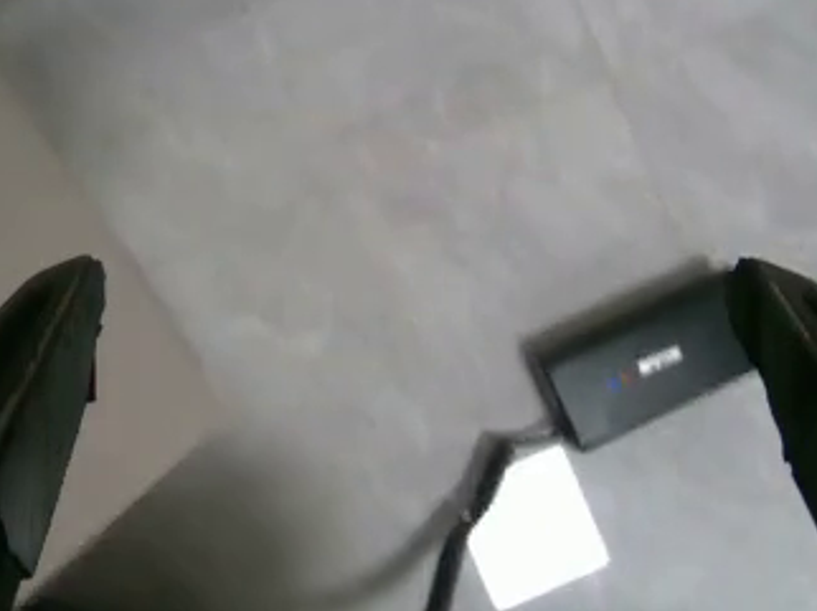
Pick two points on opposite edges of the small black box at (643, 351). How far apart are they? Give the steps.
True size ≈ 9.7 cm
Edge pixels: (625, 311), (668, 408)
Size in pixels = √((668 - 625)² + (408 - 311)²) = 106 px
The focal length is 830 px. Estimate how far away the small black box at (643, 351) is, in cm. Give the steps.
Depth = focal length × true size / size in pixels = 830 × 9.7 / 106 = 76.0 cm
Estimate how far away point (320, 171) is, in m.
0.785
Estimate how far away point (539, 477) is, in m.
0.788
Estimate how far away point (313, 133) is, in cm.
78.9
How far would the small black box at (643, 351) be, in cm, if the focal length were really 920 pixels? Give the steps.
Depth = focal length × true size / size in pixels = 920 × 9.7 / 106 = 84.2 cm
